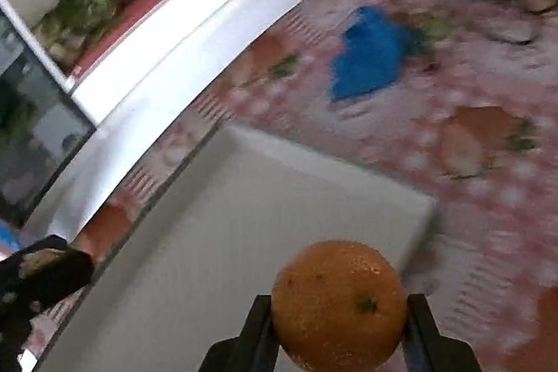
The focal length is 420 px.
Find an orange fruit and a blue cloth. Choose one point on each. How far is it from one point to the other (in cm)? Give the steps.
Orange fruit: pixel (337, 299), depth ≈ 10.2 cm
Blue cloth: pixel (375, 43), depth ≈ 38.2 cm
Difference across the image ≈ 17.9 cm
Depth difference = 38.2 - 10.2 = 28.0 cm
Straight-line distance = √(difference across the image² + depth difference²) = √(17.9² + 28.0²) = 33.2 cm
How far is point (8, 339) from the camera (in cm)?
11.7
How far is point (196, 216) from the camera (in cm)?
33.5
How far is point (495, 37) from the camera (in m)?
0.375
